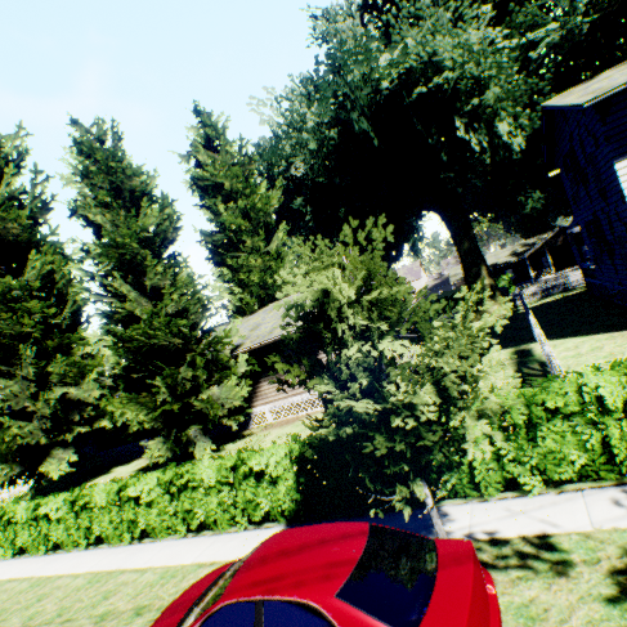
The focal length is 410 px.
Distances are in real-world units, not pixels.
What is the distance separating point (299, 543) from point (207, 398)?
15647 millimetres

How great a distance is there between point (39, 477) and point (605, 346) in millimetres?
29977

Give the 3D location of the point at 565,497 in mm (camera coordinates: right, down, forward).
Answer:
(4158, 3052, 6660)

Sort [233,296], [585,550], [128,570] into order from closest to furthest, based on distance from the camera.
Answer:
1. [585,550]
2. [128,570]
3. [233,296]

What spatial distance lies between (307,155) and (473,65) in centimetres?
1300

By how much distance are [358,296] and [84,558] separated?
12.3 metres

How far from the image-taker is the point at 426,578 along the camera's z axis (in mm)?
4236

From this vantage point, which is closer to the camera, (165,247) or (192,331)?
(192,331)

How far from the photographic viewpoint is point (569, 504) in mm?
6460

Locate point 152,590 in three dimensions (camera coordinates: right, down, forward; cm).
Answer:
(-342, 588, 844)

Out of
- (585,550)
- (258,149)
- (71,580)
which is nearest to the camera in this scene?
(585,550)

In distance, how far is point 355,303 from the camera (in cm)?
537

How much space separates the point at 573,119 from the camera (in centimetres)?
1755

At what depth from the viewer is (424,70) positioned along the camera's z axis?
24.4 meters

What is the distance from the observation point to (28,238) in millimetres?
25518

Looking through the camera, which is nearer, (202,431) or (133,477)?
(133,477)

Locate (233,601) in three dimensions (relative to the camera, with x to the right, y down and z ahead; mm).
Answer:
(-914, 3298, 4535)

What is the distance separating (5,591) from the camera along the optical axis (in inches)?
448

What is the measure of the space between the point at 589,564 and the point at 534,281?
2281 inches

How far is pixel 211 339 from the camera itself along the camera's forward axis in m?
20.0

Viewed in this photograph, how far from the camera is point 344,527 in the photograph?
203 inches

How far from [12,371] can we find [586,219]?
3315cm
